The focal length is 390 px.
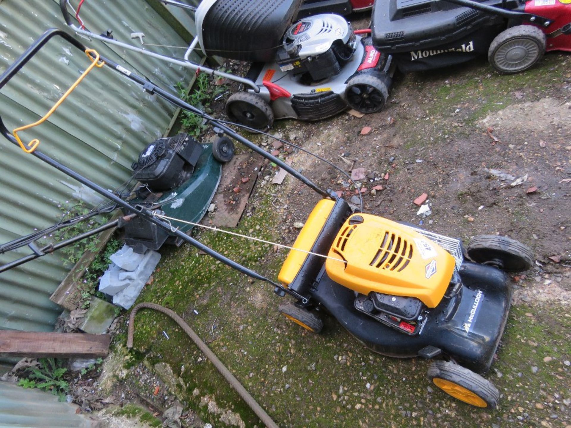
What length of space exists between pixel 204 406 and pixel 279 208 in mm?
1588

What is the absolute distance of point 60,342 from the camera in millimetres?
3104

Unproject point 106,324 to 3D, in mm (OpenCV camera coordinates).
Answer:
(-1554, 957, 3418)

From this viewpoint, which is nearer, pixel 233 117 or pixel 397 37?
pixel 397 37

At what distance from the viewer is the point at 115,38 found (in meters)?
3.79

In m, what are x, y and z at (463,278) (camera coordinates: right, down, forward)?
(0.93, 0.34, 2.05)

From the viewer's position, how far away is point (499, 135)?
2803mm

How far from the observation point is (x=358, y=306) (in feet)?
6.34

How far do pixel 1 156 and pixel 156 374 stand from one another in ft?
6.67

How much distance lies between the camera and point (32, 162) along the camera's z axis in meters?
3.16

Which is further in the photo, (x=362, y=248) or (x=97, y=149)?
(x=97, y=149)

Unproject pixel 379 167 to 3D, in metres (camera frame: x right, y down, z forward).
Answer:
(0.75, -0.37, 3.14)

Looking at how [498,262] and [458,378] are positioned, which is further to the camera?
[498,262]

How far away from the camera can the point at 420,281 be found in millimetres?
1724

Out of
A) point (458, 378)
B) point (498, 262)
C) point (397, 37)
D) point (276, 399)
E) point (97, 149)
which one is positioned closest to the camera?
point (458, 378)

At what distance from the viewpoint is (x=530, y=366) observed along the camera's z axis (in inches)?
79.7

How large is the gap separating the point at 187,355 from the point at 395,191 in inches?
78.3

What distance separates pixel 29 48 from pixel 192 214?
5.98 ft

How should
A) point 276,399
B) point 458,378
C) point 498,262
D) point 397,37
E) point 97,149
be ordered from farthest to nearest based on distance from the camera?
point 97,149 → point 397,37 → point 276,399 → point 498,262 → point 458,378

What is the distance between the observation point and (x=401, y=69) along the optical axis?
335 cm

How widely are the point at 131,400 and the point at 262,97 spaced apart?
2.75 m

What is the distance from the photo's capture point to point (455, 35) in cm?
287

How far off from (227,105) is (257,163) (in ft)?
2.07
